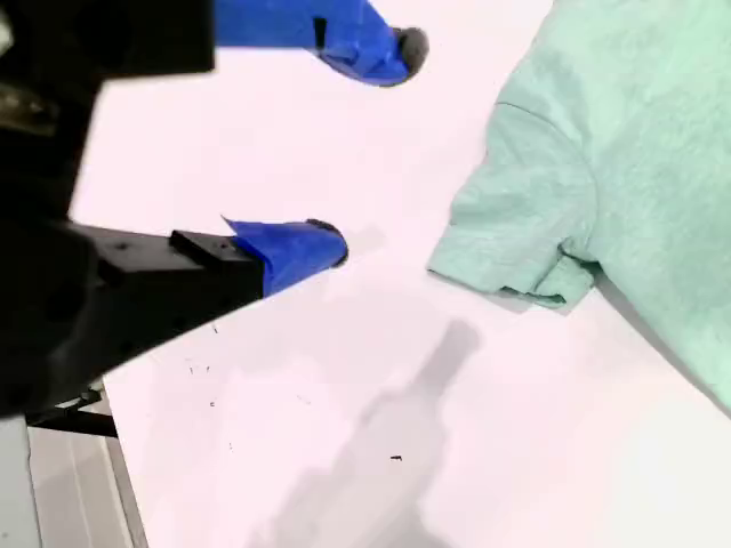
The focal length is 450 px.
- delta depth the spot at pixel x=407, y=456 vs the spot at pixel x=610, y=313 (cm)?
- 3.1 centimetres farther.
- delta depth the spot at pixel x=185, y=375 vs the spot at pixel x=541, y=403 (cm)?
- 11.1 centimetres farther.
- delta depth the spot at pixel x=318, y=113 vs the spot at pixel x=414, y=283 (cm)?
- 5.9 centimetres farther.
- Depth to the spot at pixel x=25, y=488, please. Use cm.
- Its depth is about 39.0 centimetres.
